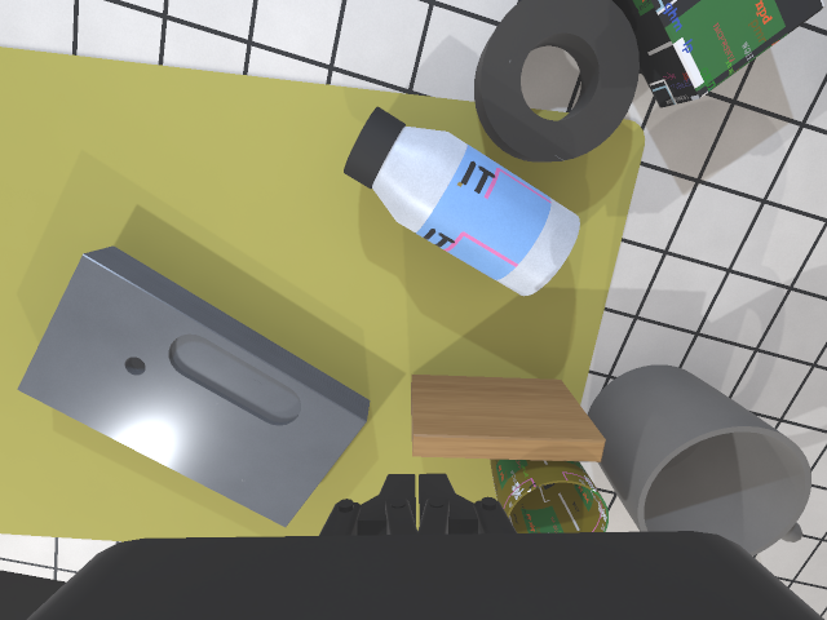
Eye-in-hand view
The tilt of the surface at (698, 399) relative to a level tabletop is 89 deg.
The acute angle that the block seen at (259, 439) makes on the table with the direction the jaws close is 36 deg.
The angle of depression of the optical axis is 72 deg.
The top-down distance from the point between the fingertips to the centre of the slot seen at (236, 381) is 8.7 centimetres.
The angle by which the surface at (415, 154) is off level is 31 deg.
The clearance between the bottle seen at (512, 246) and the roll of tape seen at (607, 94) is 0.9 centimetres.
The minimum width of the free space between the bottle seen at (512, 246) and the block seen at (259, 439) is 9.2 centimetres.
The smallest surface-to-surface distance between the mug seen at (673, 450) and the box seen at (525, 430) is 2.0 centimetres.
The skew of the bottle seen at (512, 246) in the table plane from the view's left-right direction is 30 deg.
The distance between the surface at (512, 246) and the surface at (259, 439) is 15.8 centimetres.
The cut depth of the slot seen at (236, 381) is 0.3 centimetres.
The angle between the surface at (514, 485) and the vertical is 1 deg.
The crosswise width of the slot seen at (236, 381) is 2.4 centimetres.
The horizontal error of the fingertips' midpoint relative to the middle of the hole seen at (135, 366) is 13.5 centimetres.
